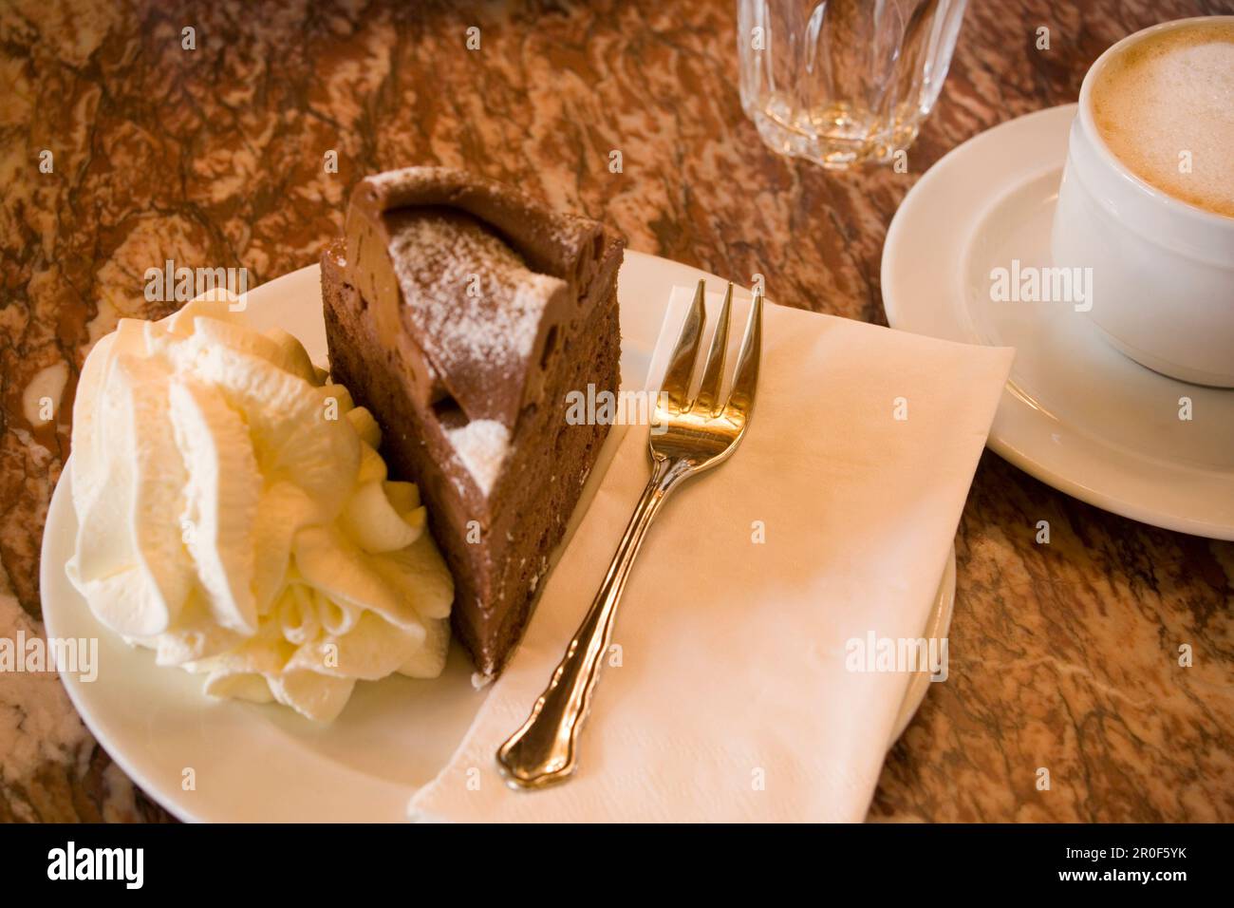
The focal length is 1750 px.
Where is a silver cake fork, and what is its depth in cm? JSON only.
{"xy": [671, 463], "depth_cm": 44.6}
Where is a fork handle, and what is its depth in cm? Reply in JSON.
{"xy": [581, 658], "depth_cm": 40.5}
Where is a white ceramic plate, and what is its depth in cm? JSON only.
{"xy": [374, 715], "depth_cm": 40.6}
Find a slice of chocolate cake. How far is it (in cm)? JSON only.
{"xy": [476, 370], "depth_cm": 38.6}
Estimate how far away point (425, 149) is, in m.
0.575
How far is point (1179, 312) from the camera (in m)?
0.457
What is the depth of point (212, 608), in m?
0.392
